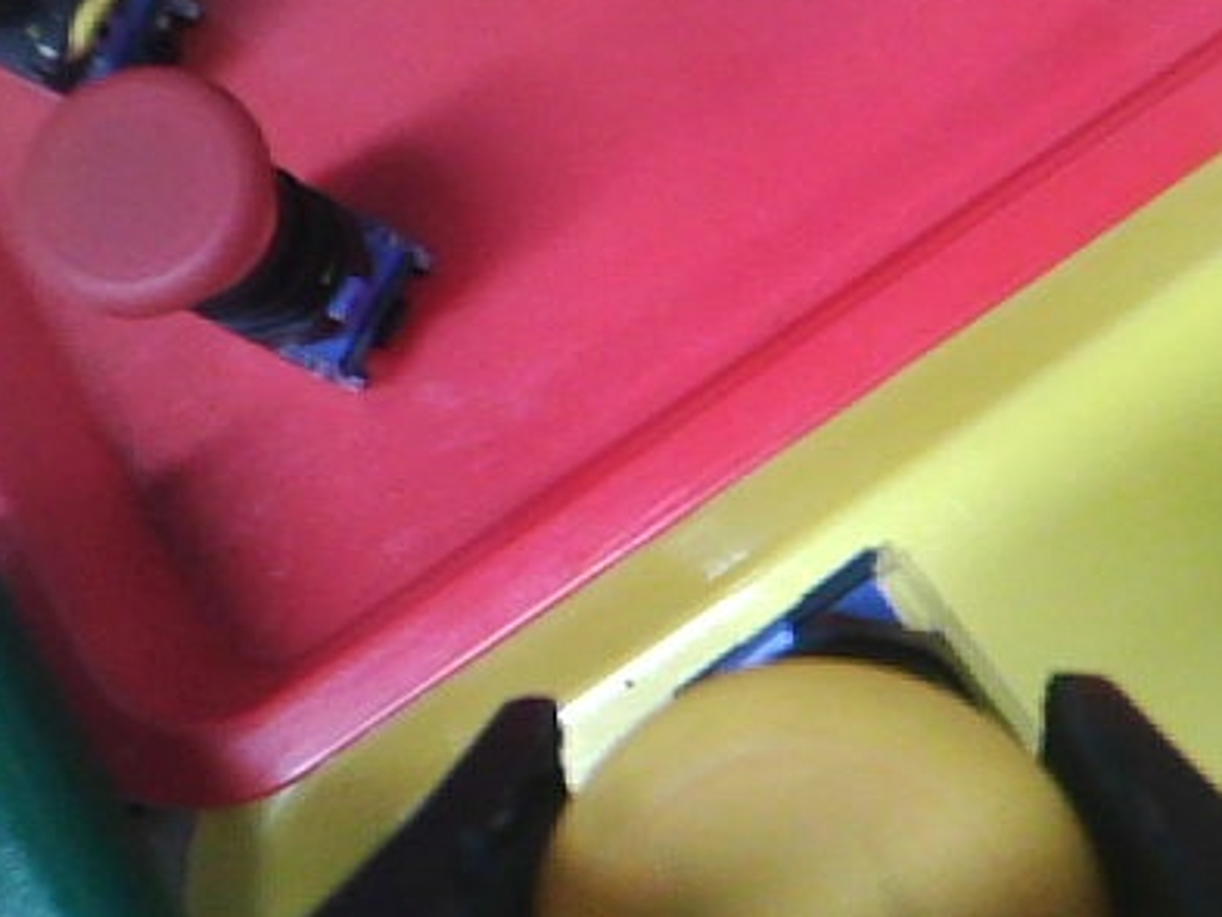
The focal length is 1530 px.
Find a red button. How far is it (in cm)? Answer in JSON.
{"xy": [150, 184], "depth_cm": 22.8}
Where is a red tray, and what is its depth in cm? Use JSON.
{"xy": [716, 7], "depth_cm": 30.6}
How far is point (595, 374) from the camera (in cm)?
29.4
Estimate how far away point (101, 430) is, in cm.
30.0
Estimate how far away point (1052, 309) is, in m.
0.27
